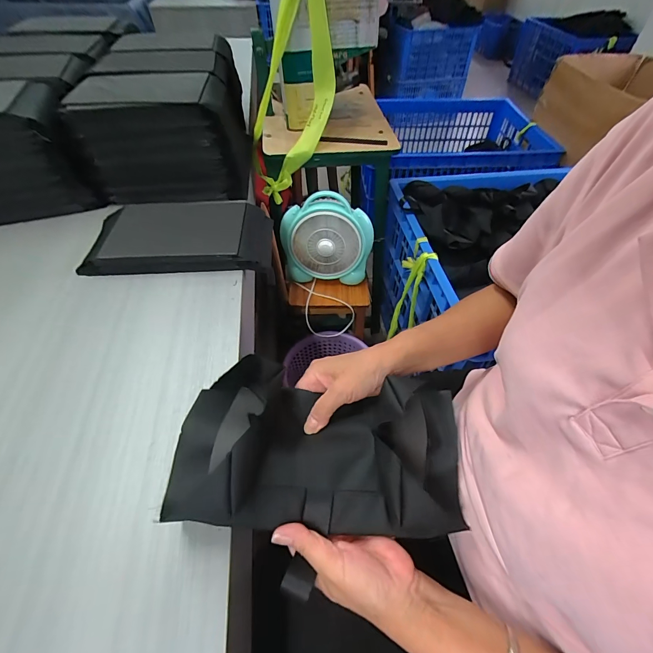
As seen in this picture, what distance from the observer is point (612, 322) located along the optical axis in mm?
200

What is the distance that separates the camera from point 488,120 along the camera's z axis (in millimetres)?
1766

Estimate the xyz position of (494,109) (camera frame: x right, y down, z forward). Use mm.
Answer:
(878, -1132, 1752)

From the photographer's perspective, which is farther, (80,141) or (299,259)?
(299,259)

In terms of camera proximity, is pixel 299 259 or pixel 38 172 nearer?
pixel 38 172

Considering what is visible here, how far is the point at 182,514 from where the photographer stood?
30.2 centimetres

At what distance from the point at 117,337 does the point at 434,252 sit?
0.666 meters

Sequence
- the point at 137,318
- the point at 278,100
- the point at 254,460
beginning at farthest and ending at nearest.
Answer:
the point at 278,100
the point at 137,318
the point at 254,460

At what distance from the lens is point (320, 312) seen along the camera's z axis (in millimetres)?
963

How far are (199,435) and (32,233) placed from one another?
56.3cm

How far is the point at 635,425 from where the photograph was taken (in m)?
0.182

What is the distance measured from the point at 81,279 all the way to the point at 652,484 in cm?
70.3

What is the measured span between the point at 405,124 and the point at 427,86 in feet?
2.968

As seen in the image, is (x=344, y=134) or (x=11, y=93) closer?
(x=11, y=93)

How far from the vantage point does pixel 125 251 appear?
0.701 meters

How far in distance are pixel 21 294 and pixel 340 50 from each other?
2.609 feet

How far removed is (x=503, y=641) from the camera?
272 millimetres

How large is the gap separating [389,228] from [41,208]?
2.804 ft

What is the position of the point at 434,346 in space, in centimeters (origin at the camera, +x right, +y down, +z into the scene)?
(12.5, 2.3, 39.1)

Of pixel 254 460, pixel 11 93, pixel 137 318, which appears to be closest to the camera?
pixel 254 460

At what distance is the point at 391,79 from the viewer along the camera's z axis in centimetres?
233.2

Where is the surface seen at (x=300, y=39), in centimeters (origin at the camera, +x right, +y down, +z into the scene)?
(-5.7, -63.8, 75.9)

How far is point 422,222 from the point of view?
888 mm
